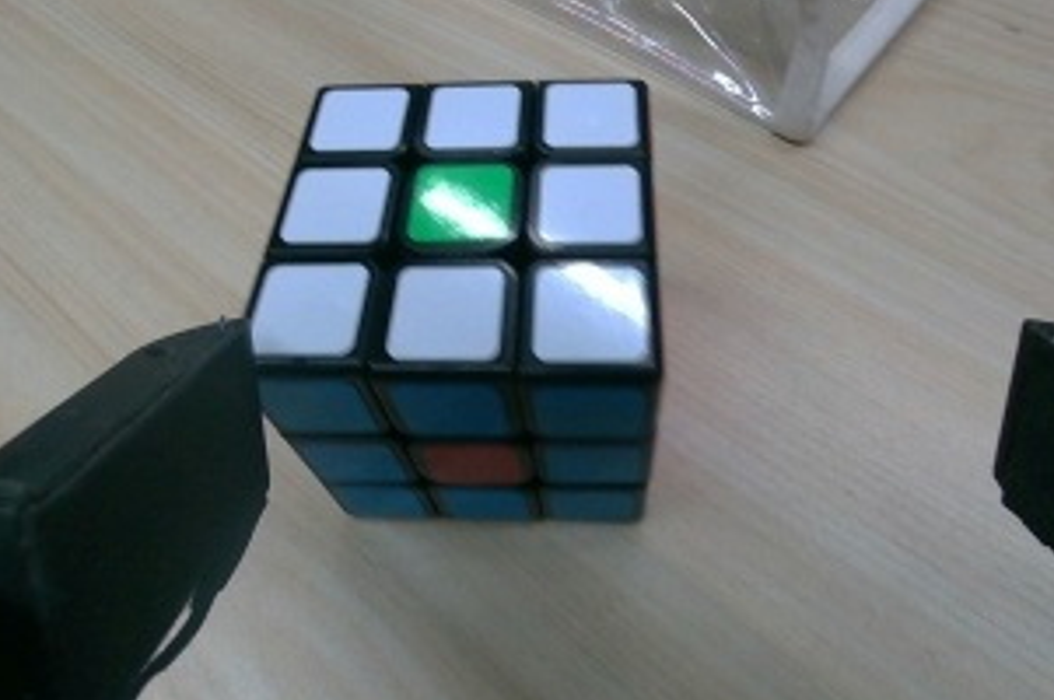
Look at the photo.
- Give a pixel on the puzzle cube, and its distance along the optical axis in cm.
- (460, 292), 10cm
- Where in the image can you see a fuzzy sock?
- I can't answer that: there isn't a fuzzy sock in the photo.
